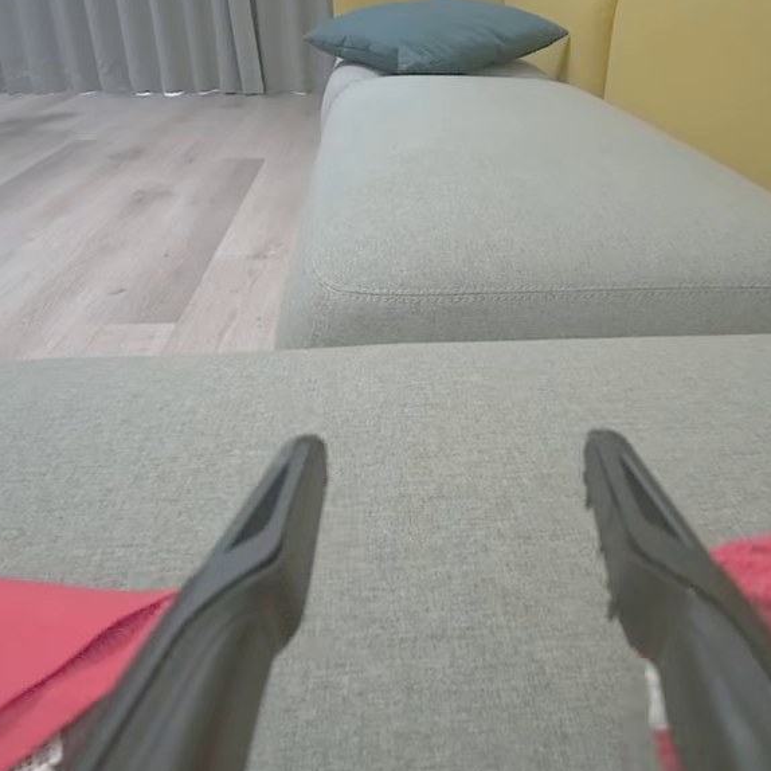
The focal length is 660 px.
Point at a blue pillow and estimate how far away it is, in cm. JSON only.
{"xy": [447, 34], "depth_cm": 147.7}
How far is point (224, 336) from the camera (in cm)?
114.6
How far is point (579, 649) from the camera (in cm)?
19.5
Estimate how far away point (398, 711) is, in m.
0.178
